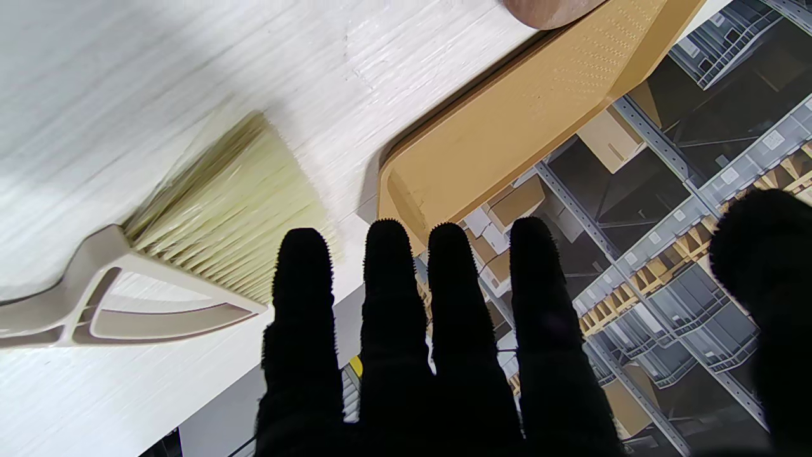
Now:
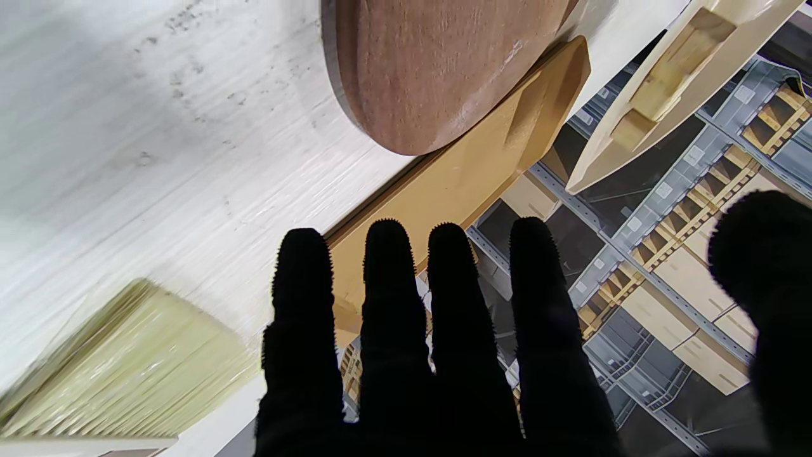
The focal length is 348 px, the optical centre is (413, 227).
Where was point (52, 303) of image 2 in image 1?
[182, 112]
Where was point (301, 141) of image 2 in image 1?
out of view
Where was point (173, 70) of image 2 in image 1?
out of view
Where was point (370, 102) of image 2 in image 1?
out of view
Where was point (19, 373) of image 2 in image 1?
[147, 189]
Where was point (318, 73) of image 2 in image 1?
out of view
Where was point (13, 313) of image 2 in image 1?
[149, 113]
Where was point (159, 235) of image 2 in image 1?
[282, 59]
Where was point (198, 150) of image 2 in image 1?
out of view
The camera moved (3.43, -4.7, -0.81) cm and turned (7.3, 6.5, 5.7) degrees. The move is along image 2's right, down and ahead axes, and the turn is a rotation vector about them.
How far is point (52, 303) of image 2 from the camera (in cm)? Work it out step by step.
Match in image 1: (182, 112)
Lens distortion: too large to triangulate
Estimated depth ≈ 13.1 cm
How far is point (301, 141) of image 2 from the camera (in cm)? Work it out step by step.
Match in image 1: out of view, so can't triangulate
Estimated depth ≈ 17.0 cm
